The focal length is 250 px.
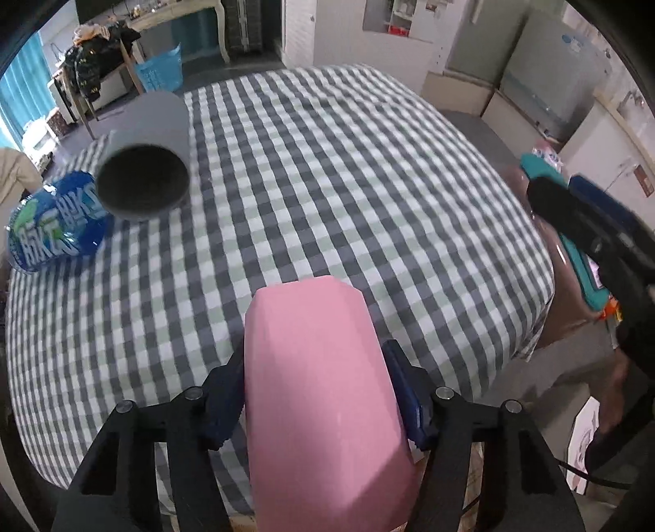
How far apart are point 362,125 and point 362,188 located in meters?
0.090

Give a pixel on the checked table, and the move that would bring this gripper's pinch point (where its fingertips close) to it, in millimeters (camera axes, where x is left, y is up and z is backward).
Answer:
(328, 172), offset (-8, 117, -49)

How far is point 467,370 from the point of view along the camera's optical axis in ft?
0.419

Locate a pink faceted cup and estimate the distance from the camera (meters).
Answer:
(324, 389), 0.074 meters

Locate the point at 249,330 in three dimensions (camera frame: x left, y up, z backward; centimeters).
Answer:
(2.8, -2.0, -9.7)

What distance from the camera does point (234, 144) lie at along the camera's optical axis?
18.9 cm

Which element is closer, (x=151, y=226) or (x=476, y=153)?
(x=151, y=226)

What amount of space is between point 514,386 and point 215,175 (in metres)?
1.002

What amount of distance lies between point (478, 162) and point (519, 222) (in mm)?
77

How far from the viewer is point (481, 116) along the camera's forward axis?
119.6 centimetres

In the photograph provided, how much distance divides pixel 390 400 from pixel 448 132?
28.1cm

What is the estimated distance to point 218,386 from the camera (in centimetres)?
7.7

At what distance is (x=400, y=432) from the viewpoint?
0.069m

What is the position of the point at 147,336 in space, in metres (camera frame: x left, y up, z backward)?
(0.105, -0.035, -0.126)

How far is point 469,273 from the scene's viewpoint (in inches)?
6.06

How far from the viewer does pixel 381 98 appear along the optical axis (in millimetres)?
236

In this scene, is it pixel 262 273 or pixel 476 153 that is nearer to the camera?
pixel 262 273

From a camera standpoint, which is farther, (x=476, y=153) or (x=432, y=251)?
(x=476, y=153)

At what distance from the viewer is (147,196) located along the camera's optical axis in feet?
0.515

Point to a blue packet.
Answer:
[57,225]

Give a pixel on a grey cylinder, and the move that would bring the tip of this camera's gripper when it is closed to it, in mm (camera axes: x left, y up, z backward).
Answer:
(147, 160), offset (146, 138, -32)
